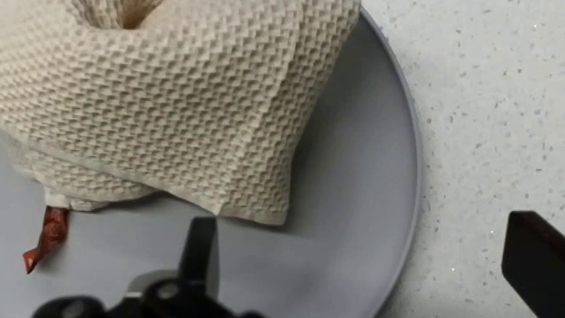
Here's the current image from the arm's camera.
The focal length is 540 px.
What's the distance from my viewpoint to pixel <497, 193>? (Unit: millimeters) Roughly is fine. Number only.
309

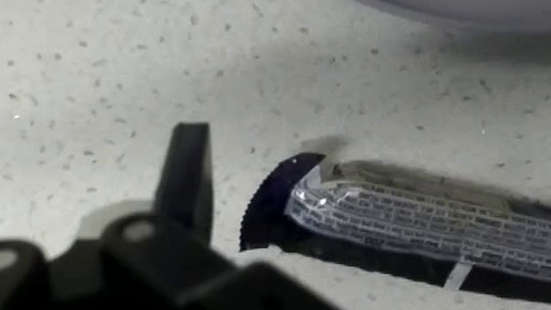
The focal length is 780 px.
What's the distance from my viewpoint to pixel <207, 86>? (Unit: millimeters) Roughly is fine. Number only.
259

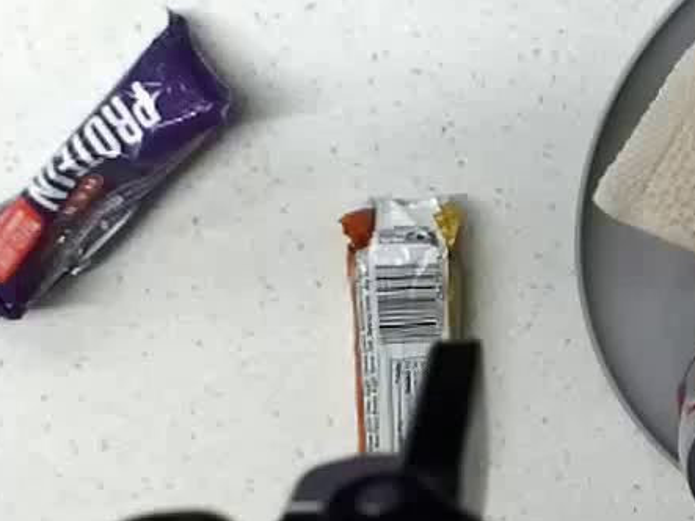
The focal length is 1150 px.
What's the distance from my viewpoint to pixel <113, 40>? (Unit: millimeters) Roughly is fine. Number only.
451

